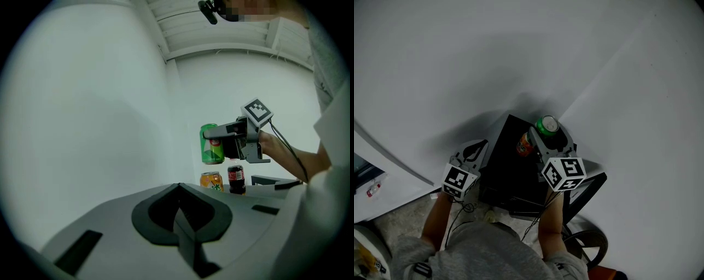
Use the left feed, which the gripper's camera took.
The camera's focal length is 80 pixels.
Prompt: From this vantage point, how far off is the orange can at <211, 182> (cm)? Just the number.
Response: 19.2

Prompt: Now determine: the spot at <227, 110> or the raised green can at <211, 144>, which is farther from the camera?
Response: spot at <227, 110>

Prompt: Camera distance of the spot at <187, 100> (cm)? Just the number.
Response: 77.6

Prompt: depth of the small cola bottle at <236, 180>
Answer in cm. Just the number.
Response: 23.5

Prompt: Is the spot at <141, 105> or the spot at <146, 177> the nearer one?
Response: spot at <146, 177>

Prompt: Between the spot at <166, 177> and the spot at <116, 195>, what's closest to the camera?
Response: spot at <116, 195>

